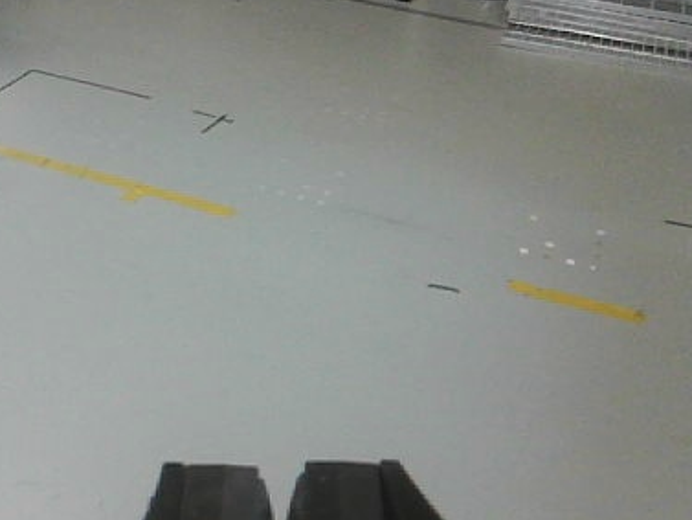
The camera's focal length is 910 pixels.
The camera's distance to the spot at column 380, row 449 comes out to 1.5 m.
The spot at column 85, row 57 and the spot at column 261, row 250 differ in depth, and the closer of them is the spot at column 261, row 250.
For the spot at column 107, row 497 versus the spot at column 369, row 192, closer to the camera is the spot at column 107, row 497.
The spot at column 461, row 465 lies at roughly 1.5 m from the camera.
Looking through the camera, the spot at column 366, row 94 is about 2.7 m away.
